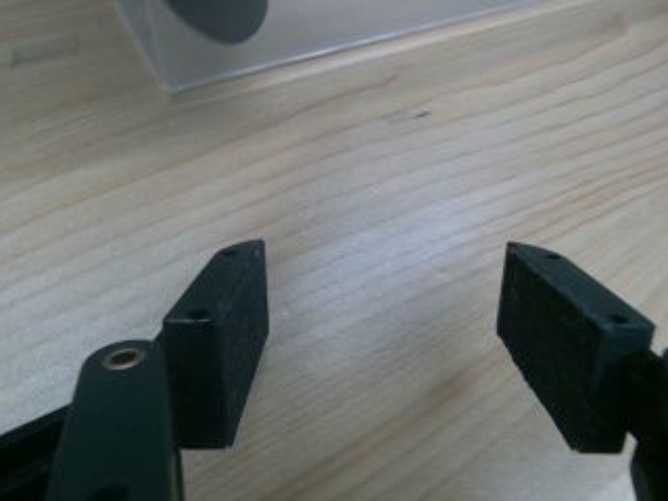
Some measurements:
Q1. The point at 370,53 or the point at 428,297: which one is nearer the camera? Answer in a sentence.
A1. The point at 428,297 is the nearer one.

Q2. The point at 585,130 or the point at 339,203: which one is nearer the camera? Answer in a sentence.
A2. The point at 339,203 is the nearer one.

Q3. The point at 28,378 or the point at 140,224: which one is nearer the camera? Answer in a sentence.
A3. The point at 28,378 is the nearer one.

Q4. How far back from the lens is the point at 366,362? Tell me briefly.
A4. Roughly 4.4 in.

